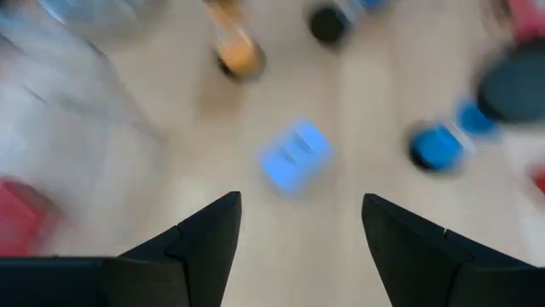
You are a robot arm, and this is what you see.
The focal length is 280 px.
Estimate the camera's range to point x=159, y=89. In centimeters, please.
27.0 centimeters
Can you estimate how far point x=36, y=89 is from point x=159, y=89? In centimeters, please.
12.8 centimeters
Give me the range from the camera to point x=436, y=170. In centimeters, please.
22.9 centimeters
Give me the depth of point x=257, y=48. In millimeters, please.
279 millimeters
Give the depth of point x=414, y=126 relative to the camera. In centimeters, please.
24.5 centimeters
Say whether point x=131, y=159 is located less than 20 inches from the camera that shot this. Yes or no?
yes
